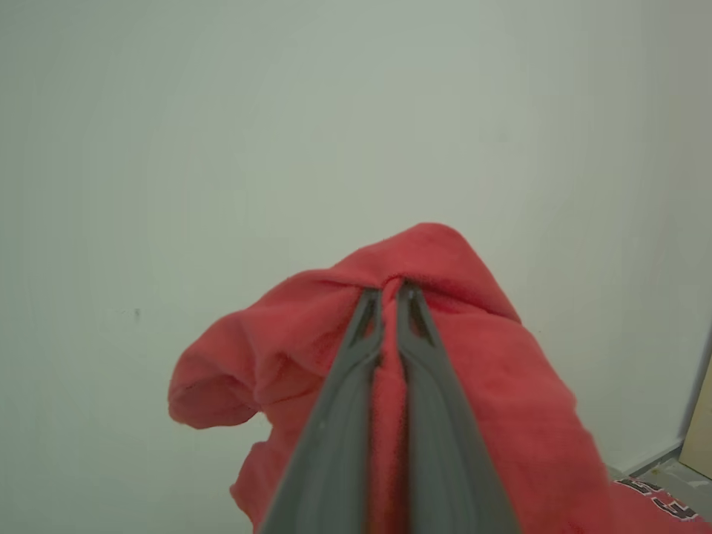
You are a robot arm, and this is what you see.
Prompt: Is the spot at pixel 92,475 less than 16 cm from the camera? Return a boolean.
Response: false

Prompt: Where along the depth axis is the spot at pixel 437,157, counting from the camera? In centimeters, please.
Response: 50.6 cm

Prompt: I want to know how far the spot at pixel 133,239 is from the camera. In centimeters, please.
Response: 37.8 cm

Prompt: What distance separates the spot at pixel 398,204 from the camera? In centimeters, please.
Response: 49.6 cm

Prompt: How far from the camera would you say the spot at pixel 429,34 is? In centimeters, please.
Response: 47.5 cm

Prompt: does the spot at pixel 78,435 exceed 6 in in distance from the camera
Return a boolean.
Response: true

